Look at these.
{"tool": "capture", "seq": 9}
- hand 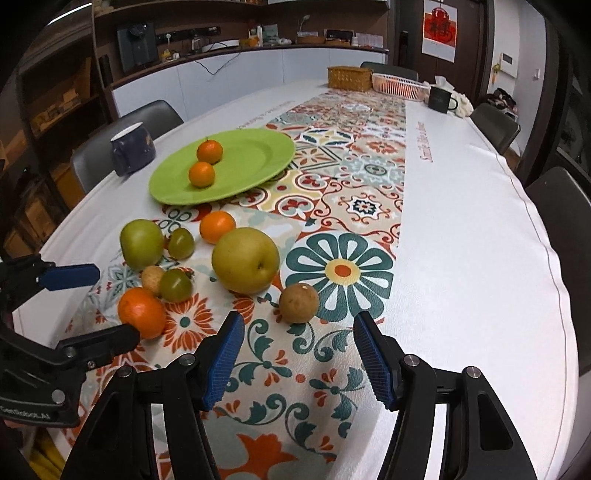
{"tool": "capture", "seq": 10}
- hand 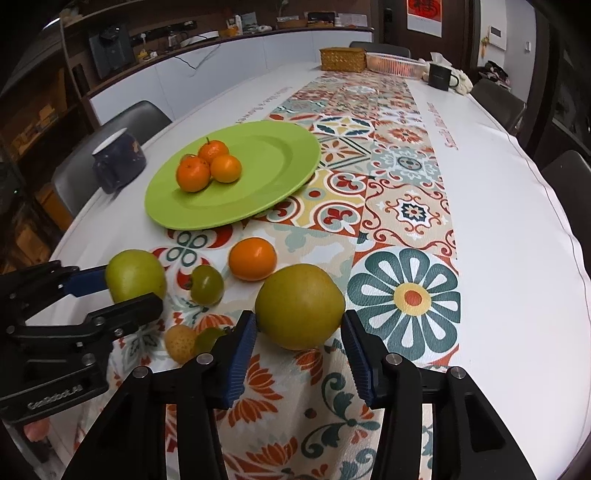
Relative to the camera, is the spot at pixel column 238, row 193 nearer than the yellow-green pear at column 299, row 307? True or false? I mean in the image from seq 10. False.
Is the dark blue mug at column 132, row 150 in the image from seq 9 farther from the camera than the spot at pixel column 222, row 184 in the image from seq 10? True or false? True.
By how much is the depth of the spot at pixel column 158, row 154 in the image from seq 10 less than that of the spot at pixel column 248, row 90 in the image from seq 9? 95.4 cm.
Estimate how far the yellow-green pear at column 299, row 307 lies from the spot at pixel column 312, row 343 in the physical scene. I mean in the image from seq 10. 2.3 cm.
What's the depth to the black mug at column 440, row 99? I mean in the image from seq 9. 56.9 cm.
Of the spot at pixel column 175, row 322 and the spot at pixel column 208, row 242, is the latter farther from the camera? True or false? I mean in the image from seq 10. True.
